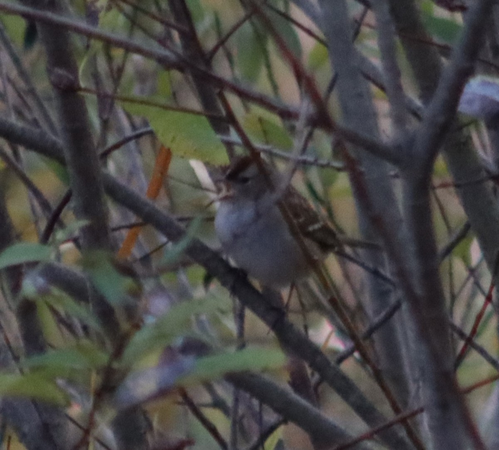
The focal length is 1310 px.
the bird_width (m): 0.071
